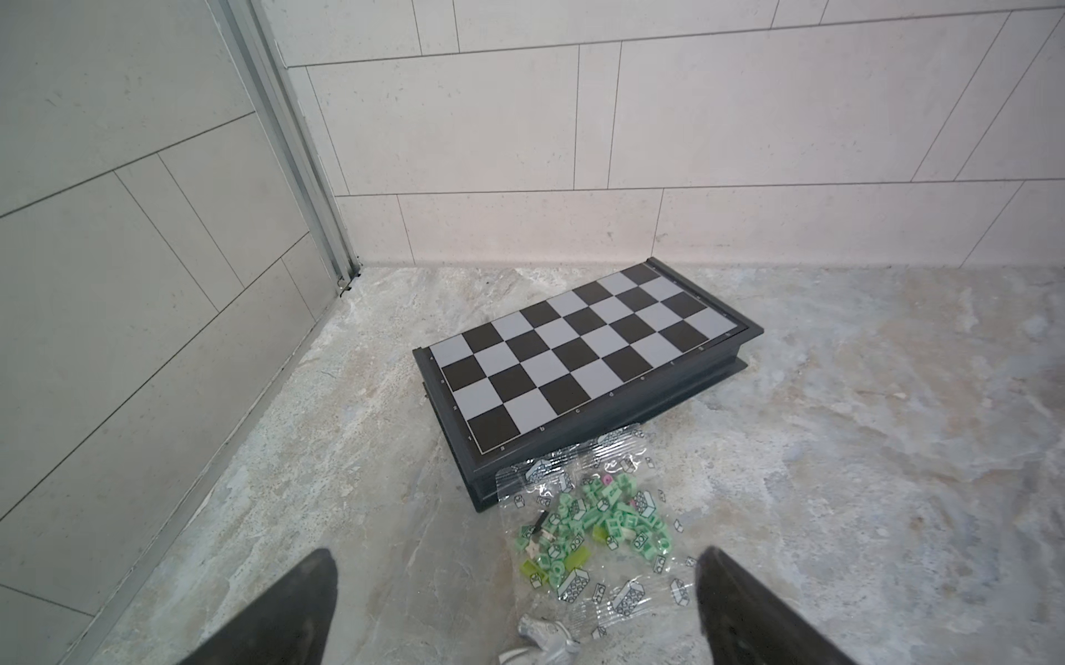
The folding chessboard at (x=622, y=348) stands 4 cm high.
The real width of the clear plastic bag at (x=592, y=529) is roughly 11 cm.
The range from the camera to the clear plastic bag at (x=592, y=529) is 23 cm.
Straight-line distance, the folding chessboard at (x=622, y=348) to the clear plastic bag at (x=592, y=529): 12 cm.
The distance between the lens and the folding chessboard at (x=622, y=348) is 29 cm.
